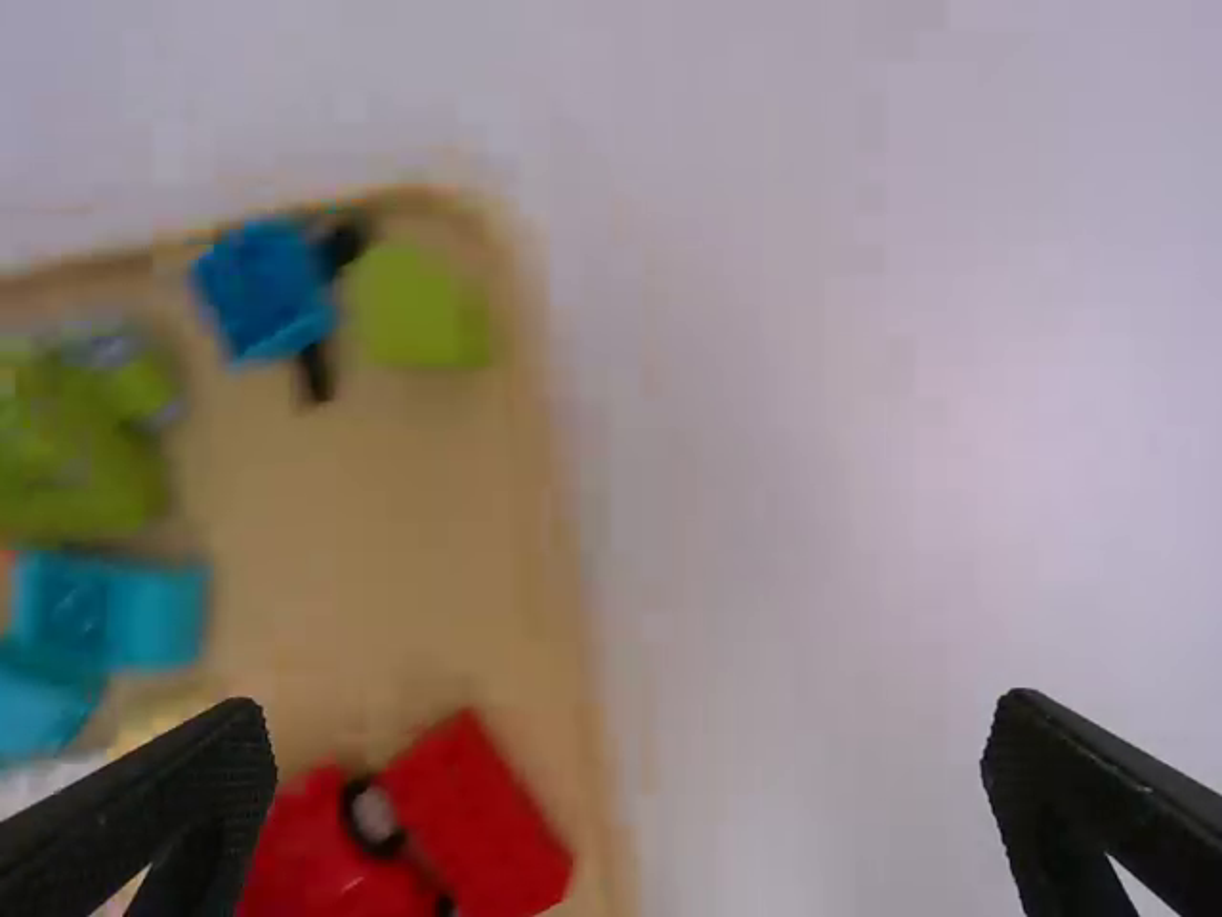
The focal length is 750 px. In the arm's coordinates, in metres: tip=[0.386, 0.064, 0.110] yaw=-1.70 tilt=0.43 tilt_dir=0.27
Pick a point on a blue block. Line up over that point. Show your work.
Blue block: at (260, 281)
Where the gripper would land: (709, 552)
Offset right in the picture ≈ -0.124 m
Offset up in the picture ≈ 0.080 m
Picture right, in the arm's axes = (cos(yaw), sin(yaw)) = (cos(-1.70), sin(-1.70)) = (-0.129, -0.992)
Picture up, in the arm's axes = (-sin(yaw), cos(yaw)) = (0.992, -0.129)
Move = offset right × picture right + offset up × picture up = -0.124 × (-0.129, -0.992) + 0.080 × (0.992, -0.129) = (0.095, 0.113) m
Target = tip + move = (0.386, 0.064) + (0.095, 0.113) = (0.481, 0.177) m
Length of the move = √(0.095² + 0.113²) = 0.148 m
Lined up before moving (within 0.02 m)? 0.148 ≥ 0.02, so no
